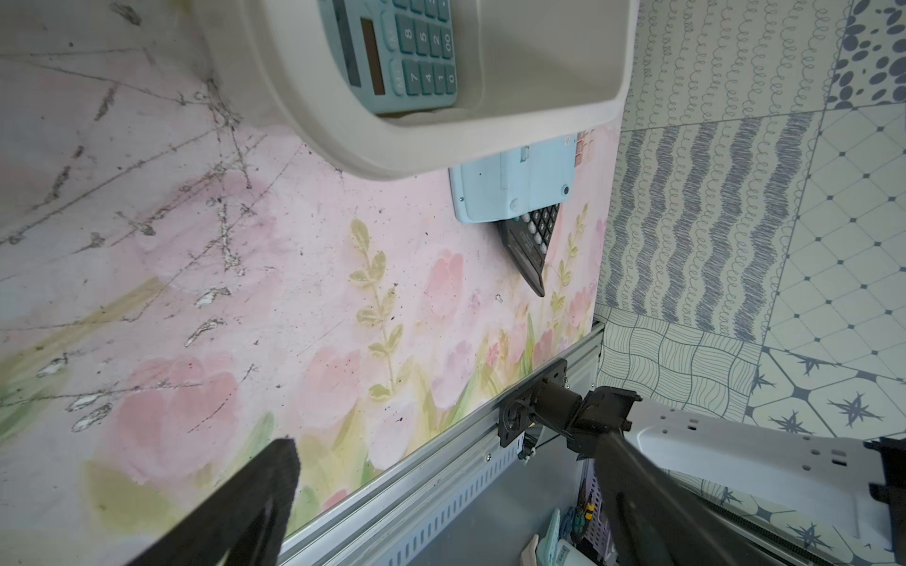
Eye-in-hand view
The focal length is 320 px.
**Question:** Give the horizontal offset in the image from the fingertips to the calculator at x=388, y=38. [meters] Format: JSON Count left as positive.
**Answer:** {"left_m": 0.034}

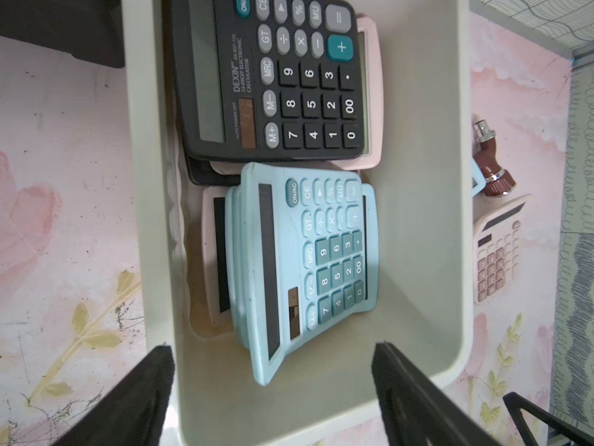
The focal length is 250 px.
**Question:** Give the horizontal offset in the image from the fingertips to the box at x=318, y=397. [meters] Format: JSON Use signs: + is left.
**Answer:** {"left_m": -0.028}

